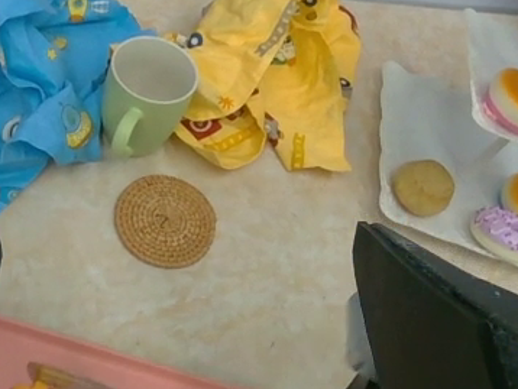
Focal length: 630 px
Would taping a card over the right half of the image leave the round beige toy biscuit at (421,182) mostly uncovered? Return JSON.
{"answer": "no"}
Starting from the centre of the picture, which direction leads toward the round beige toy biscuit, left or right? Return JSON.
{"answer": "right"}
